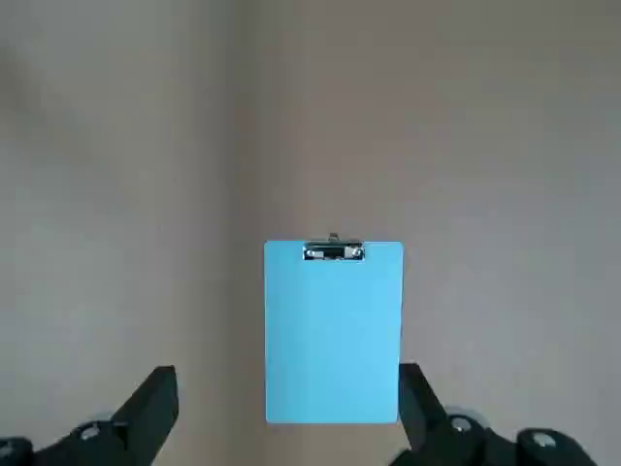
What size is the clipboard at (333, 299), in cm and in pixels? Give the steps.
Physical size: about 31.6 cm
Edge pixels: (333, 234), (333, 422)
Size in the image = 422 - 234 = 188 px
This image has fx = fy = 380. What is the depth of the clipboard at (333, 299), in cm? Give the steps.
Distance = focal length * physical size / size in the image = 380 * 31.6 / 188 = 63.9 cm
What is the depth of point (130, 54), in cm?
57.3
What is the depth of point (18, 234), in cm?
59.4
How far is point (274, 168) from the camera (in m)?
0.591
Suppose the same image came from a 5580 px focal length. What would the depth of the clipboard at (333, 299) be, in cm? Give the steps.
Distance = focal length * physical size / size in the image = 5580 * 31.6 / 188 = 937.9 cm
